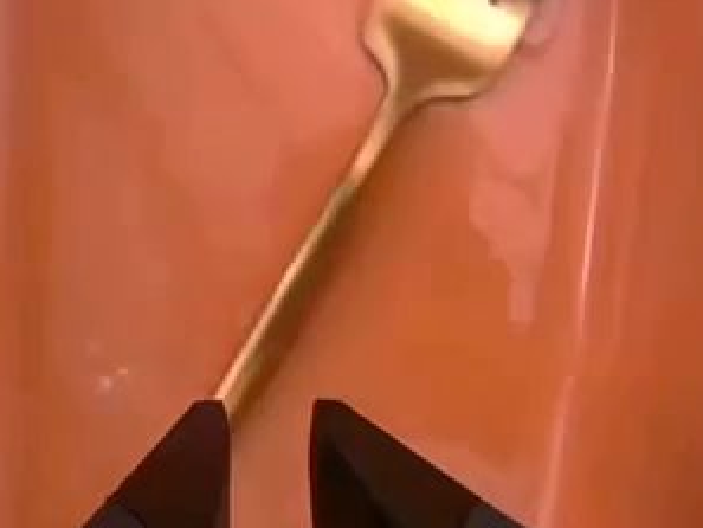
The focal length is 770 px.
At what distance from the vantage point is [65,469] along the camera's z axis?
0.488 ft

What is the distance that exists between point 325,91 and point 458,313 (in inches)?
1.77

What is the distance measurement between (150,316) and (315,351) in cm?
3.3

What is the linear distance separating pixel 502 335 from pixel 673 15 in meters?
0.056

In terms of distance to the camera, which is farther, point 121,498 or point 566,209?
point 566,209

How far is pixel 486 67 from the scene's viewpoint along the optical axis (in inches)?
5.28

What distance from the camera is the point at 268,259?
14.1 cm

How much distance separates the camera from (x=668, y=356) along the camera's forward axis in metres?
0.142

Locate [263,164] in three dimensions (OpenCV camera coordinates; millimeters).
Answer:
(-16, -18, 140)

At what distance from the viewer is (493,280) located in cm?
13.8

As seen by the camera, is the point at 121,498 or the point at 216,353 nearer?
the point at 121,498

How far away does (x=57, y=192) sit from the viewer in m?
0.143

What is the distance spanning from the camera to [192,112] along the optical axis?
140 millimetres

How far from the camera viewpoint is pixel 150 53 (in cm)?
13.9

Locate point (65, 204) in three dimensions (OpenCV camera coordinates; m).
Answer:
(-0.055, -0.012, 0.143)

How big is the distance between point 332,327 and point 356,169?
2.8 centimetres

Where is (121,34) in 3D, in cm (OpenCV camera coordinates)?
(-4.2, -4.2, 13.9)

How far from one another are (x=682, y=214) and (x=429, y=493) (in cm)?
8.2

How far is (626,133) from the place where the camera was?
0.133 metres

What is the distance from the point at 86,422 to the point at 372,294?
6.3 cm
